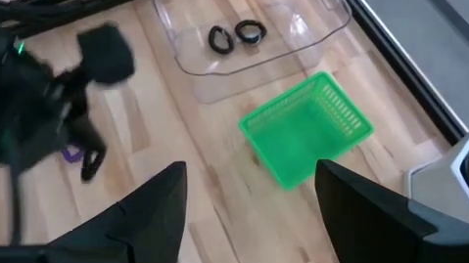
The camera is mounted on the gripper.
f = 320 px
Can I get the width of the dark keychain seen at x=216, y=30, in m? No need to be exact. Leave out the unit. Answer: 0.05
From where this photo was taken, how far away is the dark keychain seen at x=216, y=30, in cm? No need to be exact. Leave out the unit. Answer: 55
